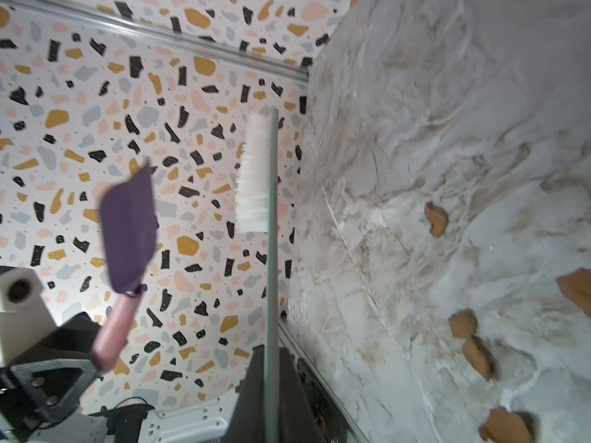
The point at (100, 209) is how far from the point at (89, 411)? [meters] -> 0.845 meters
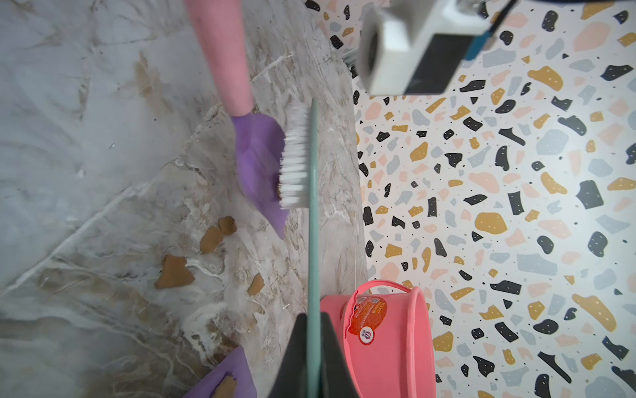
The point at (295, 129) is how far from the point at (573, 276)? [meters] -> 0.718 meters
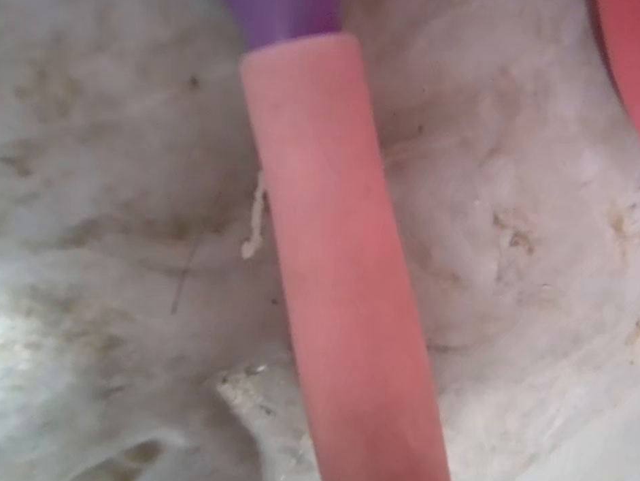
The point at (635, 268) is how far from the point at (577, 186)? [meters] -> 0.037 meters
